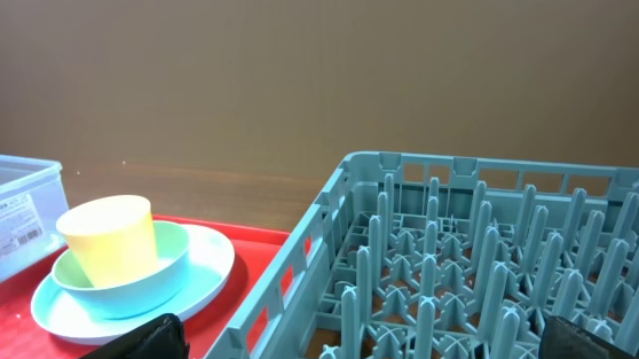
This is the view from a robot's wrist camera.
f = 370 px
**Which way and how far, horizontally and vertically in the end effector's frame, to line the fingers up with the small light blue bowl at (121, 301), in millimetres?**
left by 209, then down by 144

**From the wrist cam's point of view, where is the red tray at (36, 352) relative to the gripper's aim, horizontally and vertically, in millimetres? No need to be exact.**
left by 278, then down by 180

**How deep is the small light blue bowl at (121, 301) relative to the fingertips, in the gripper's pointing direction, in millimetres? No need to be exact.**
179

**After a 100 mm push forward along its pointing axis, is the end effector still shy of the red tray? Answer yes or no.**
Yes.

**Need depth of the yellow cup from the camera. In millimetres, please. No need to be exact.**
327

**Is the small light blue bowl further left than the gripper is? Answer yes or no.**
Yes.

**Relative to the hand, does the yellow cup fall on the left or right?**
left

